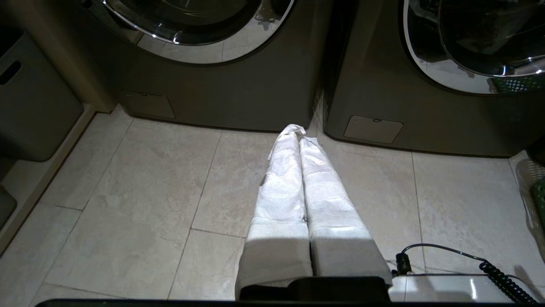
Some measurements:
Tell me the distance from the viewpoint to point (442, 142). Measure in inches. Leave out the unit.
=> 35.4
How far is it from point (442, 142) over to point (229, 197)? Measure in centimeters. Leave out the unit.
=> 72.0
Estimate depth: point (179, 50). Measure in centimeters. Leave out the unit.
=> 71.0
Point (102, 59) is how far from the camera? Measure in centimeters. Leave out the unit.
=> 79.2
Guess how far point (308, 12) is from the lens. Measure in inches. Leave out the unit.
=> 24.2
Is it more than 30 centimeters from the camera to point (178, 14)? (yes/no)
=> yes
